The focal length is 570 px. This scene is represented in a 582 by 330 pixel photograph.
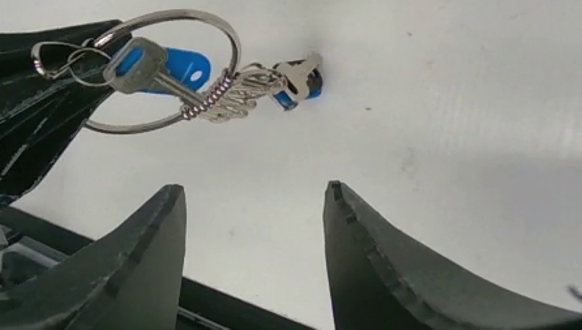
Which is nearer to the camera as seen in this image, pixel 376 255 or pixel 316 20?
pixel 376 255

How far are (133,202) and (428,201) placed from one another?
26.2 centimetres

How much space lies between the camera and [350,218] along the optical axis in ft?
0.382

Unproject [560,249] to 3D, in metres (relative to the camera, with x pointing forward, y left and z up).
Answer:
(0.289, -0.133, -0.041)

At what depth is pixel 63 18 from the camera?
537 millimetres

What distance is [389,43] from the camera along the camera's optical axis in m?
0.336

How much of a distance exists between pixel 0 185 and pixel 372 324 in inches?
6.67

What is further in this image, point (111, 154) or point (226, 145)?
point (111, 154)

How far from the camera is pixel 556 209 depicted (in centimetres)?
28.9

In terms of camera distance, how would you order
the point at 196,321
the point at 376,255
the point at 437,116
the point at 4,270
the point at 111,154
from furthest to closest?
the point at 4,270, the point at 111,154, the point at 196,321, the point at 437,116, the point at 376,255

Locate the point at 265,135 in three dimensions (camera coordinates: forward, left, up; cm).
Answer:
(39.3, 1.8, 2.1)

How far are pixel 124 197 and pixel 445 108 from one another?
11.53 inches

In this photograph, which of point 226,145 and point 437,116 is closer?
point 437,116

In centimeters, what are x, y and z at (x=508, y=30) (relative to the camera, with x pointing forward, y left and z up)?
(29.7, -11.3, 7.1)

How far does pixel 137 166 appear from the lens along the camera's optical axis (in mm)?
475

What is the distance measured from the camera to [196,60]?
24.4 cm

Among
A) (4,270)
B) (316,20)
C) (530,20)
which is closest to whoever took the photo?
(530,20)

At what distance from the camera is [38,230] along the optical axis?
576mm

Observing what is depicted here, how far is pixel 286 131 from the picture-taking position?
0.382 m

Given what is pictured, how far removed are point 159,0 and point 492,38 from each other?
10.71 inches

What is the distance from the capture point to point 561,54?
0.930 feet

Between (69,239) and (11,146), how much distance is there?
363 millimetres
